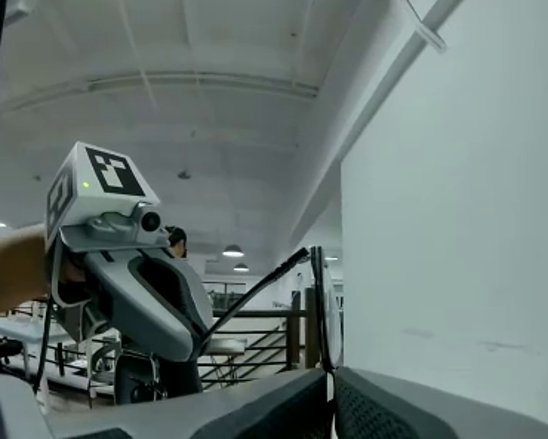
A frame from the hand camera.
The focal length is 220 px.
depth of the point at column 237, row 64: 230 cm
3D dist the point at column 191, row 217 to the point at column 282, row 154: 323 cm
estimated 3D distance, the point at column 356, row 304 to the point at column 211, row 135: 353 cm
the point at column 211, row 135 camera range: 372 cm
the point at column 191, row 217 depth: 605 cm
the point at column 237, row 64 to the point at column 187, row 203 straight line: 410 cm
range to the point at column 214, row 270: 621 cm
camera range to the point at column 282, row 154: 404 cm
